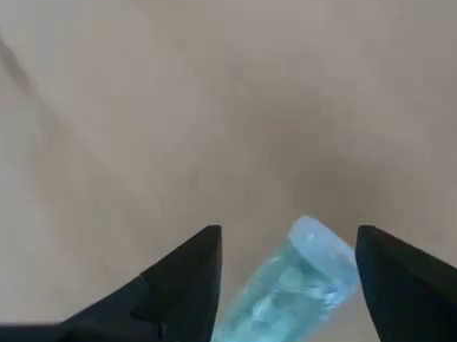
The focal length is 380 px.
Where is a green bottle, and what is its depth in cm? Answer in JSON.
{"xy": [280, 300], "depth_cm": 13.2}
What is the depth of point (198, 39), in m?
0.133
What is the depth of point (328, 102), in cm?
13.1
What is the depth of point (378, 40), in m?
0.127
